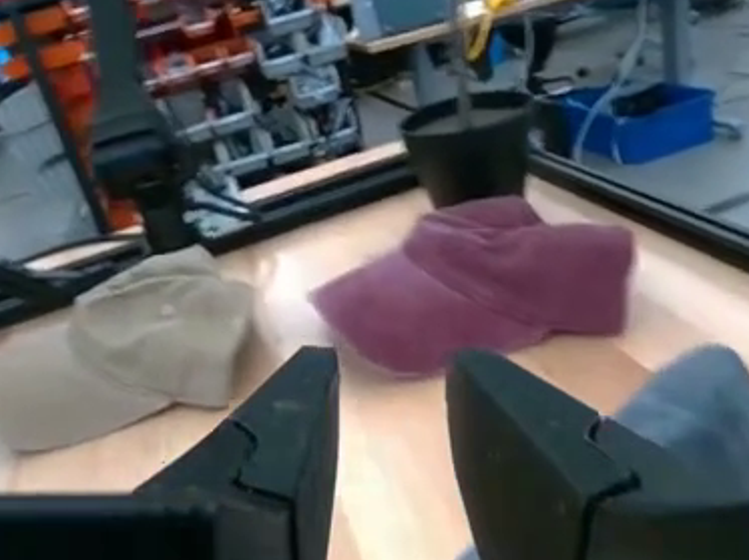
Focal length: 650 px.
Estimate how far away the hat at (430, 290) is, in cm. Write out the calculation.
Real size ≈ 19.4 cm
Edge pixels: (321, 315), (631, 247)
Size in the image = sqrt((631 - 321)^2 + (315 - 247)^2) = 317 px
Depth = focal length * real size / size in the image = 650 * 19.4 / 317 = 39.8 cm
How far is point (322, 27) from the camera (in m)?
2.071
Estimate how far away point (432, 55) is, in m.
2.406
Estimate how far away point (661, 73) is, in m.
2.893
